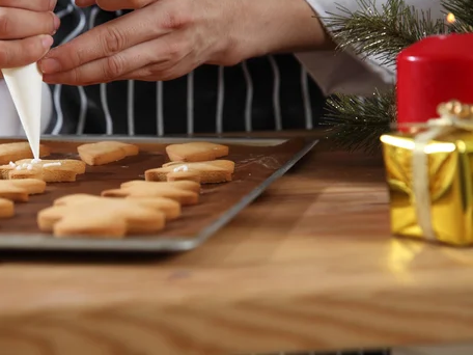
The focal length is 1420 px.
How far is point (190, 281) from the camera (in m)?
0.792
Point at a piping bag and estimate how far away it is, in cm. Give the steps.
Pixel: (27, 101)
Edges: (21, 66), (37, 158)
Span in the image = sqrt((37 - 21)^2 + (158 - 66)^2) = 93 px
Physical span: about 7.2 cm
Distance from the camera = focal length * physical span / span in the image = 1420 * 7.2 / 93 = 109.9 cm
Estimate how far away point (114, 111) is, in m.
1.385
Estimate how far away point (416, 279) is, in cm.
78.6
